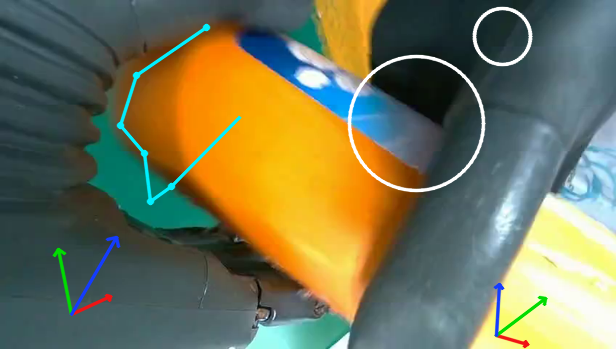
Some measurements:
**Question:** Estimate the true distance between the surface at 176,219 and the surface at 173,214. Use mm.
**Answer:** approximately 7 mm

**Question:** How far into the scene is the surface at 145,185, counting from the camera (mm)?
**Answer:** approximately 240 mm

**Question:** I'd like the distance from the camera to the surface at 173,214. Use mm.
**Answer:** approximately 267 mm

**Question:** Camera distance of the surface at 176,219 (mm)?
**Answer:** approximately 272 mm

